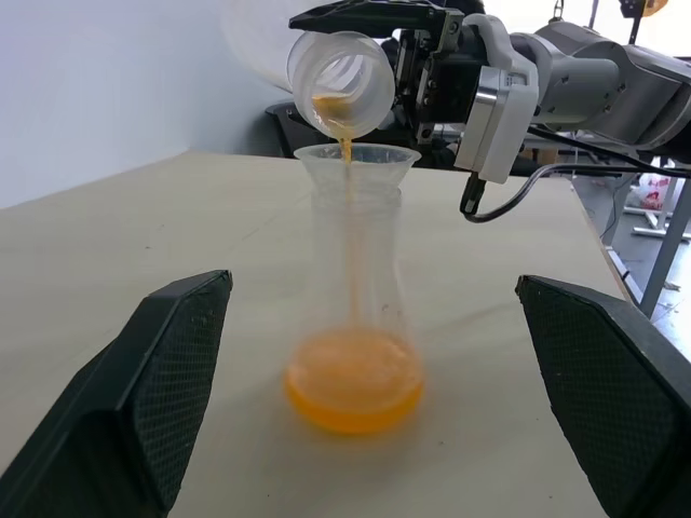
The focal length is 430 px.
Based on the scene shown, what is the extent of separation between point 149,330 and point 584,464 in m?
0.078

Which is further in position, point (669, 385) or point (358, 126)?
point (358, 126)

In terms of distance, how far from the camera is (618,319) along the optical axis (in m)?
0.070

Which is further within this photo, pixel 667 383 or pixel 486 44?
pixel 486 44

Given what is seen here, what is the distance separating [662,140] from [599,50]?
3.15 inches

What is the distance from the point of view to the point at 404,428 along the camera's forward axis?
24.1 centimetres

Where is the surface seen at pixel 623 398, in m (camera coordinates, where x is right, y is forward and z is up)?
(0.043, 0.065, -0.022)

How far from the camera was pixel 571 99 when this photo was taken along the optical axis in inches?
9.43

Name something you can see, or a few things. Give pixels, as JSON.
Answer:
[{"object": "clear funnel", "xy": [356, 159]}, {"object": "bottle", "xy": [354, 270]}]

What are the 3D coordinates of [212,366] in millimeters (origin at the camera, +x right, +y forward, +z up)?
(-27, 87, -22)

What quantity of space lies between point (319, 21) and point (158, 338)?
17.3 cm

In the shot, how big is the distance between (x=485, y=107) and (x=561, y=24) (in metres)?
0.119

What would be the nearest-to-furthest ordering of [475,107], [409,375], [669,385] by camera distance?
[669,385], [475,107], [409,375]

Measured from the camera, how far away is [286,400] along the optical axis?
0.844 feet

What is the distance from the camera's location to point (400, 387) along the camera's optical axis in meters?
0.255

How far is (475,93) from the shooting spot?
197 millimetres

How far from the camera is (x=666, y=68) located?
251 mm

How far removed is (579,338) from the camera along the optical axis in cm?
7.7
